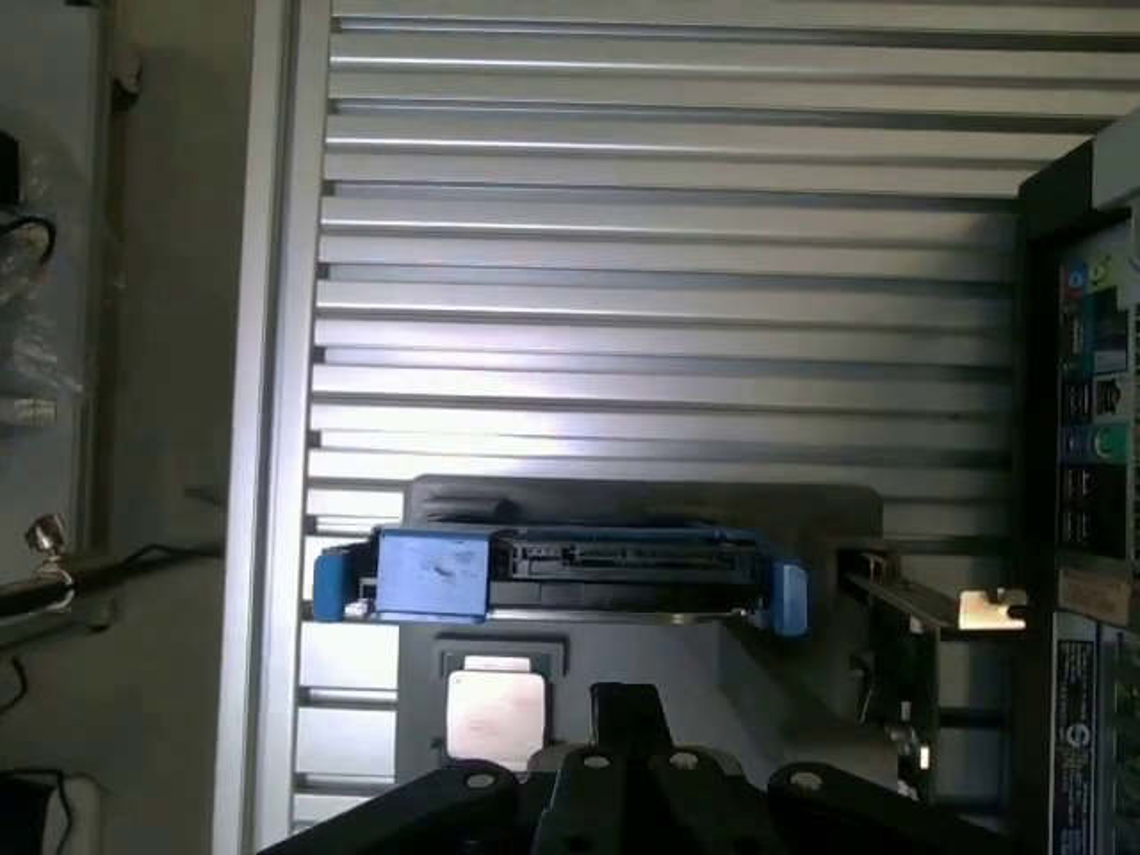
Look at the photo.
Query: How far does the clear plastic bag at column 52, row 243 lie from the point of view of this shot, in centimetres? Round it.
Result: 108
